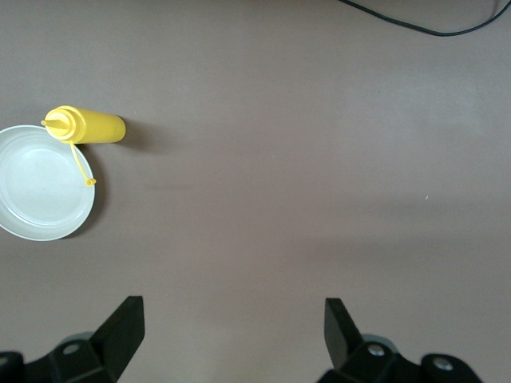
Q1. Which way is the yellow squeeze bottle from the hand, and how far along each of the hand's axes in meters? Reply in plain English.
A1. Expressed in the hand's own frame, the displacement to the yellow squeeze bottle is 0.214m left, 0.117m up and 0.232m forward.

